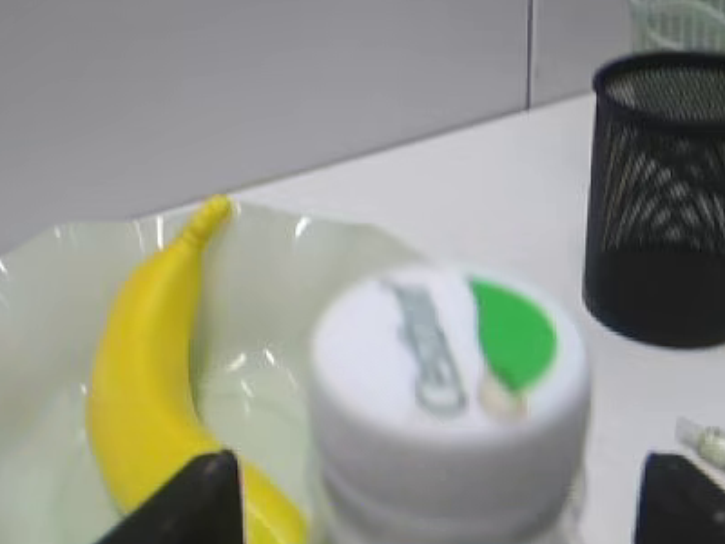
<question>What is the distance between the camera and the point at <481, 19>, in cm? Leave out the unit.</question>
<answer>56.0</answer>
<question>How far are the point at <412, 184> and the point at <626, 345> from each other, in cm? Leave out the unit.</question>
<answer>18.6</answer>
<question>Is it the point at <595, 307> or the point at <412, 184> that's closer to the camera?</question>
<answer>point at <595, 307></answer>
<question>Tell me how far into the scene the point at <274, 325> sits, measured from the camera. (in cm) Leave out the unit.</question>
<answer>36.6</answer>
<question>Need depth of the point at <124, 107> from the camera. (in cm) Leave out the unit.</question>
<answer>47.7</answer>
<question>Which is closer to where the photo was taken from, the point at <626, 345> or the point at <586, 519>?</question>
<answer>point at <586, 519></answer>
<question>what's the real distance the point at <124, 107> to the point at <481, 19>
(in cm) Leave out the unit.</question>
<answer>22.8</answer>
